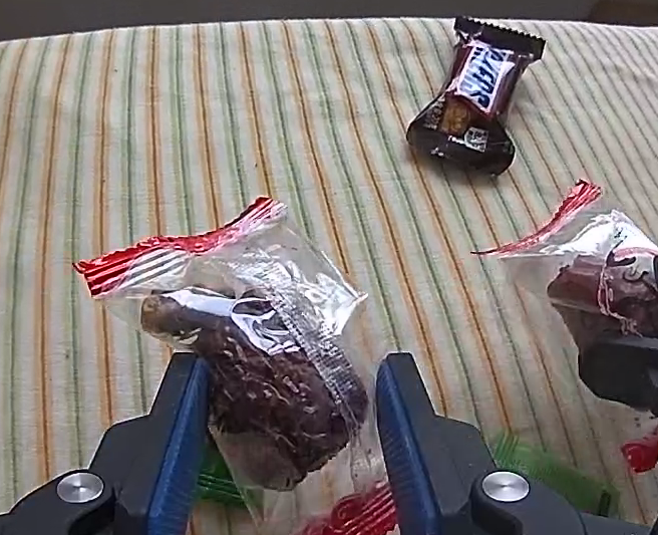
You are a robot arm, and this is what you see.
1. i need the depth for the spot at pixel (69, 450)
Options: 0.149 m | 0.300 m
0.149 m
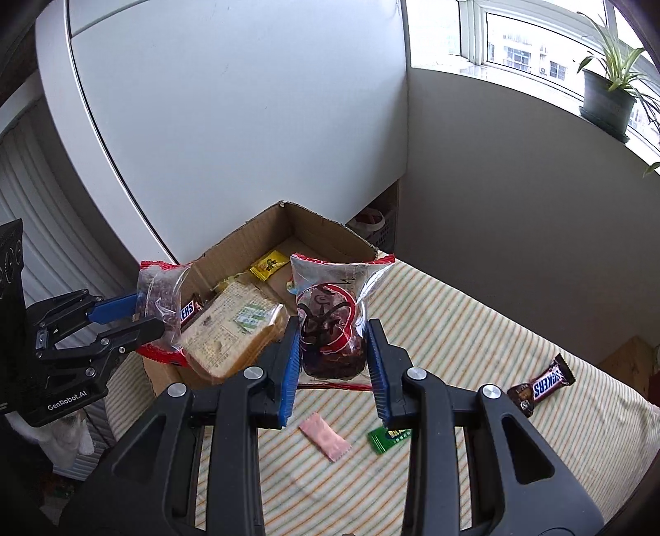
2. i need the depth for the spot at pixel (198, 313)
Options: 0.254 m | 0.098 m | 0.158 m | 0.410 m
0.254 m
